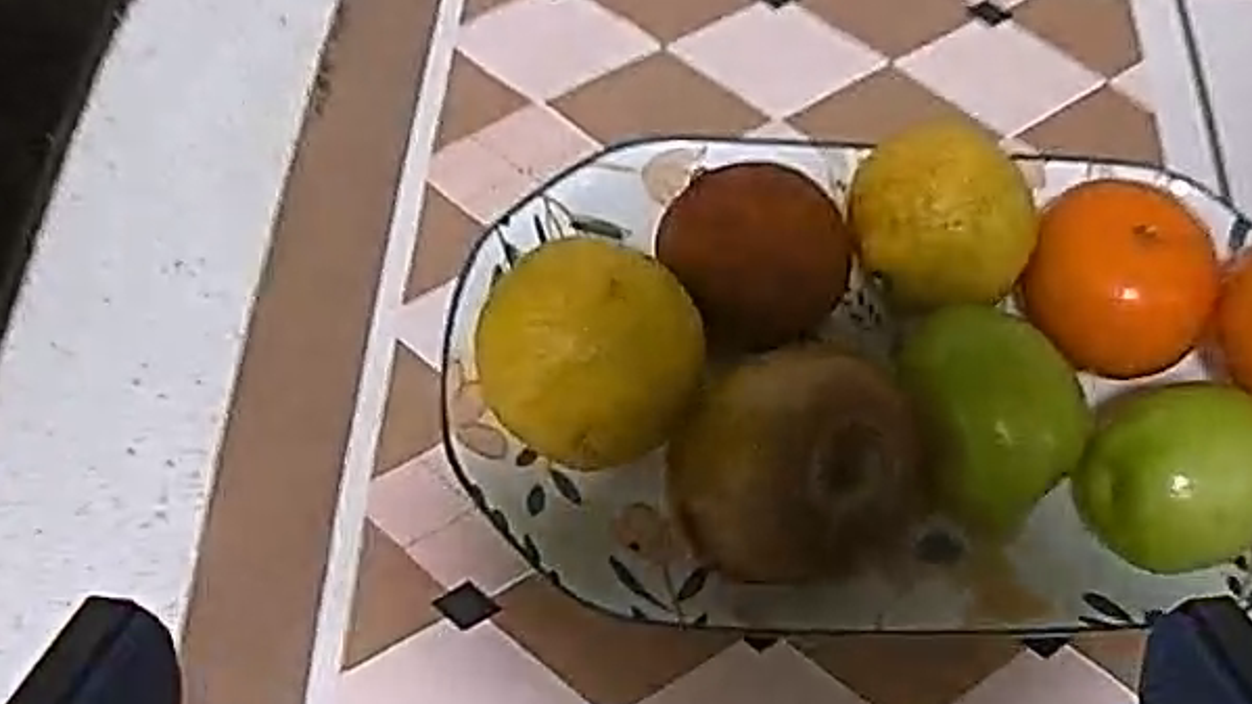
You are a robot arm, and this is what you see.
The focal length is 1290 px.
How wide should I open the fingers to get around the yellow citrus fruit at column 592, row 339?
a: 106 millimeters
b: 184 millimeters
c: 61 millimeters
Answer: c
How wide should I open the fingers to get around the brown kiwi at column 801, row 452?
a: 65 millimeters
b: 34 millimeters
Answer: a
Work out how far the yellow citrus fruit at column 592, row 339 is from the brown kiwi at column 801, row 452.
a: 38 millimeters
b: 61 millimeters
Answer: b
